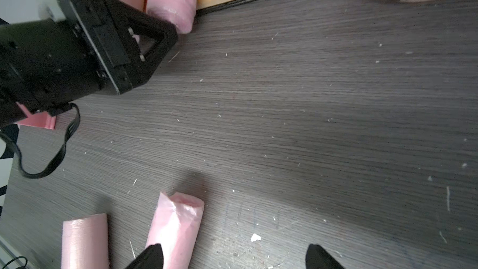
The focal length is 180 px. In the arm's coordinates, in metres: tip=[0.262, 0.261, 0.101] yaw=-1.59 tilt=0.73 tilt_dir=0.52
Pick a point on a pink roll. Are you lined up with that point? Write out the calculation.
Pink roll: at (85, 252)
Where the gripper would land if it went straight down: (275, 220)
Offset right in the picture ≈ -0.242 m
Offset up in the picture ≈ -0.053 m
Picture right, in the arm's axes = (cos(yaw), sin(yaw)) = (cos(-1.59), sin(-1.59)) = (-0.019, -1.000)
Picture up, in the arm's axes = (-sin(yaw), cos(yaw)) = (1.000, -0.019)
Move = offset right * picture right + offset up * picture up = -0.242 * (-0.019, -1.000) + (-0.053) * (1.000, -0.019) = (-0.048, 0.243) m
Goal = tip + move = (0.262, 0.261) + (-0.048, 0.243) = (0.214, 0.504) m
Distance to move = sqrt((-0.048)^2 + 0.243^2) = 0.248 m
Lined up (within 0.02 m)? 0.248 >= 0.02, so no
